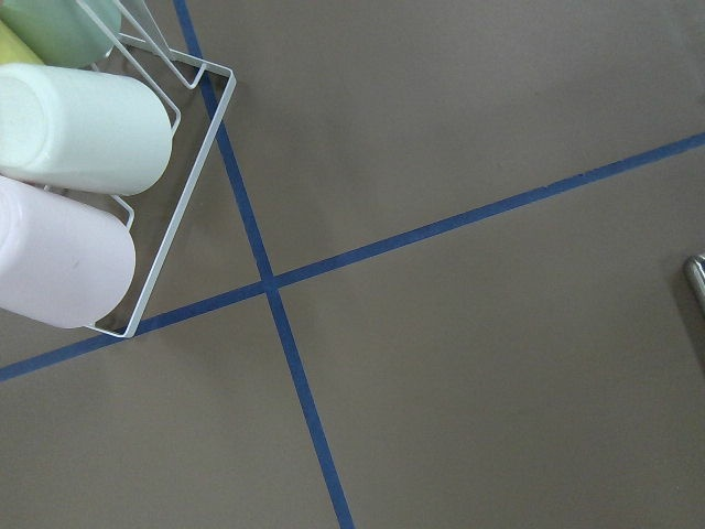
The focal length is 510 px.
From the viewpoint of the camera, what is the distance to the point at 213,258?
39.8cm

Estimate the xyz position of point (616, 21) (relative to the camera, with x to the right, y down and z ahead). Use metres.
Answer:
(0.226, -0.211, 0.438)

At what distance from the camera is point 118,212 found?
40.0 centimetres

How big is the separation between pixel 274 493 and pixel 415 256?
0.671ft

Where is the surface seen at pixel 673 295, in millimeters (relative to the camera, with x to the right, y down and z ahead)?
(251, 22, 400)

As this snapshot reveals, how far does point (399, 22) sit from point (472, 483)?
373mm

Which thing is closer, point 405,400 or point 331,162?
point 405,400

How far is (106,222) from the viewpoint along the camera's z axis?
0.296m

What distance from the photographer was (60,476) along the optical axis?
0.370 meters

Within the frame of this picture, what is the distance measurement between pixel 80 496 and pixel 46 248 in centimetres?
21.6

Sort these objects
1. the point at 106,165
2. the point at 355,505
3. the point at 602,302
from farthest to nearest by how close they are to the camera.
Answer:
the point at 602,302 > the point at 355,505 > the point at 106,165

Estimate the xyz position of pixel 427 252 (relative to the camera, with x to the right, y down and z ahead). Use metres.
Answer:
(0.059, -0.011, 0.402)

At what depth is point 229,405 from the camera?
0.380 metres

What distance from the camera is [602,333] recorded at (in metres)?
0.394

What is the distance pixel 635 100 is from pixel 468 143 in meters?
0.147

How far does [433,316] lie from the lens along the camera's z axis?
0.394 metres

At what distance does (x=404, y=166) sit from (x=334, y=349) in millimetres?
156

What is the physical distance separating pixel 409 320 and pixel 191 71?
0.270 meters

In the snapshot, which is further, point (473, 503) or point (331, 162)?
point (331, 162)

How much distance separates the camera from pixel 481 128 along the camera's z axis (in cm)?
42.0

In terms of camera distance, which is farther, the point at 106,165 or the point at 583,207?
the point at 583,207

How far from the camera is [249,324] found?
15.38 inches

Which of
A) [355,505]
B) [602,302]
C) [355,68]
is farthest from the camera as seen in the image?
[355,68]
